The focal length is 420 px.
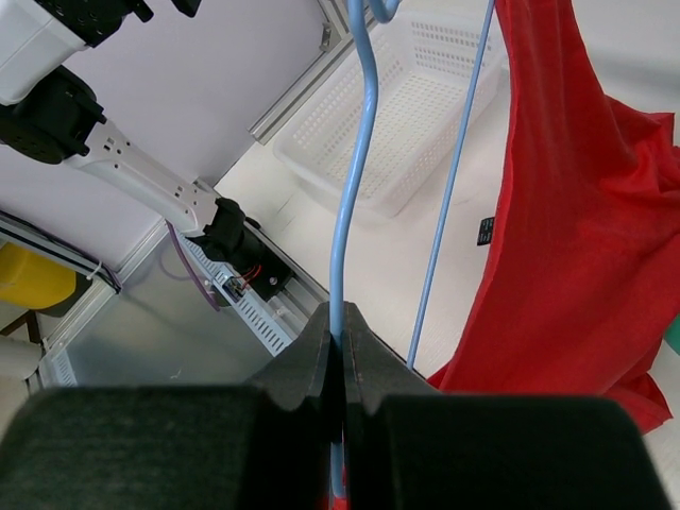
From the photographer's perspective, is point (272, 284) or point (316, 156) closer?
point (272, 284)

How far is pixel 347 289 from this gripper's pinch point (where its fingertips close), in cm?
49.1

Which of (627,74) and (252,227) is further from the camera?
(252,227)

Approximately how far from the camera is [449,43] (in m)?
0.678

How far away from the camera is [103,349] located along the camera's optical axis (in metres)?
0.832

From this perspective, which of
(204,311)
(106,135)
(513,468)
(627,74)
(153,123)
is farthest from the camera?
(153,123)

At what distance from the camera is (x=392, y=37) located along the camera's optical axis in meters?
0.739

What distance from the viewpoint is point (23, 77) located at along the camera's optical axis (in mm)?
371

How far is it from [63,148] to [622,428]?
552 mm

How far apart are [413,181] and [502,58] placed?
207 millimetres

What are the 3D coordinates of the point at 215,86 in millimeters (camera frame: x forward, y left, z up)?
(845, 259, 356)

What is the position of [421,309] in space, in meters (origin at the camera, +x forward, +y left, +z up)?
(0.559, -0.108, -0.066)

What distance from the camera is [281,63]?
35.67 inches

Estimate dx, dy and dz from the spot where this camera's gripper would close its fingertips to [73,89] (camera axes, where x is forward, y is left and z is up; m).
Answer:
(0.301, 0.292, 0.205)

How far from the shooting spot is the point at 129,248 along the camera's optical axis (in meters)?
0.918

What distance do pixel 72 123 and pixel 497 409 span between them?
21.36 inches

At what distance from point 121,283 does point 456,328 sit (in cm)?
72.9

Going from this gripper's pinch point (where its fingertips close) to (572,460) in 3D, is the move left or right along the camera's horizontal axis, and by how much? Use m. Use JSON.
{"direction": "right", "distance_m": 0.018}

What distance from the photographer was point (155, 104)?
794mm

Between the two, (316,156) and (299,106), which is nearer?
(316,156)

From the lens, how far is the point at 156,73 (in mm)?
765

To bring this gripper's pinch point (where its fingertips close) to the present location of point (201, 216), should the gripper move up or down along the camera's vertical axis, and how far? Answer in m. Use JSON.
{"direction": "up", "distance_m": 0.081}

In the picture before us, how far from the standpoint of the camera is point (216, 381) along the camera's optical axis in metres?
0.670

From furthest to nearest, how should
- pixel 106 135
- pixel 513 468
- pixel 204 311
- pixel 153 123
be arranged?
pixel 153 123 > pixel 204 311 > pixel 106 135 > pixel 513 468

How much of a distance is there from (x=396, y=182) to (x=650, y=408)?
0.372 metres

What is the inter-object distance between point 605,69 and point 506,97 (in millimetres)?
140

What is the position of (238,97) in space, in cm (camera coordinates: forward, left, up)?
(89.0, 22.1, 35.2)
